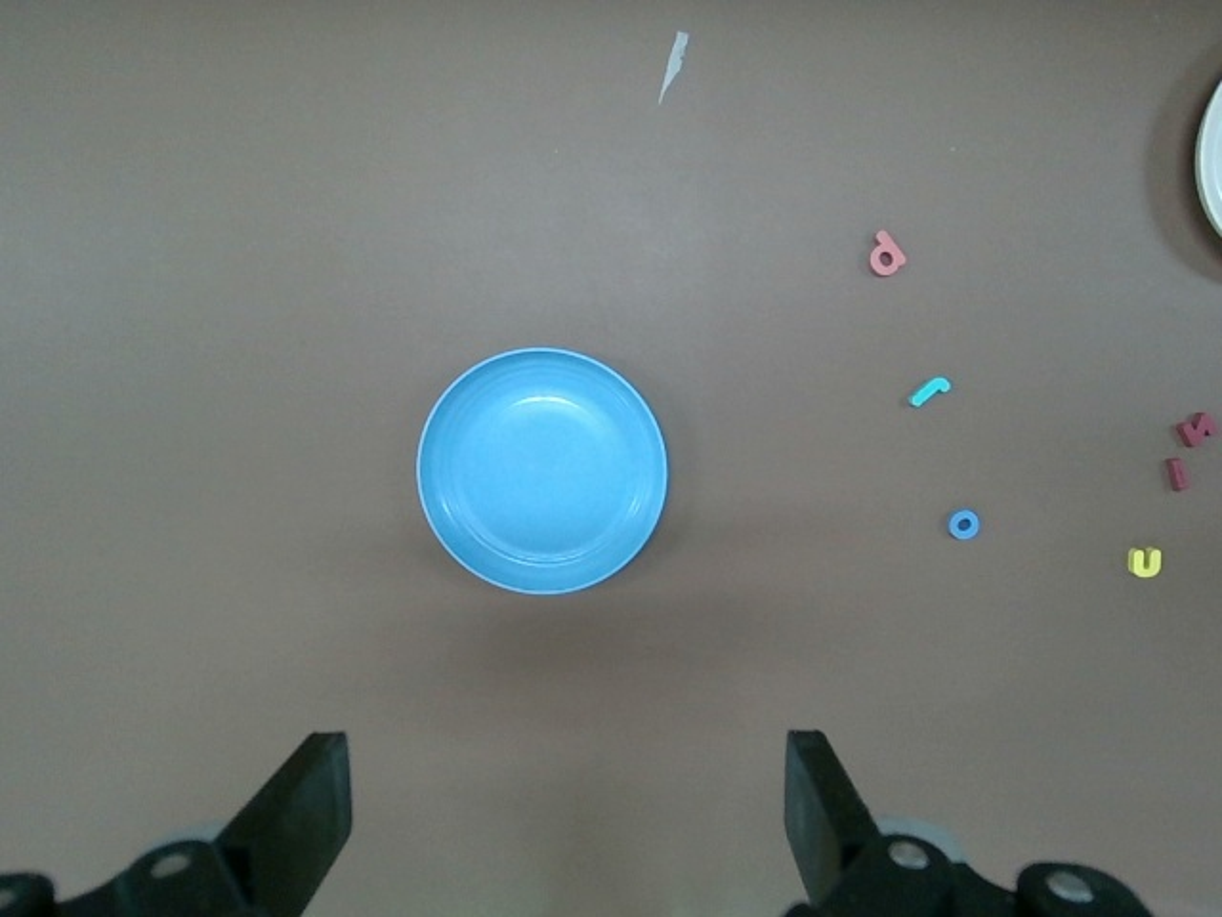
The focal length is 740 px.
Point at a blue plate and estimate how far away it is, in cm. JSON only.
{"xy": [543, 469], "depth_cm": 60.6}
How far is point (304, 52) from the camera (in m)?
0.562
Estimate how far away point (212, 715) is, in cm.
64.2
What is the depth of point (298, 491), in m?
0.613
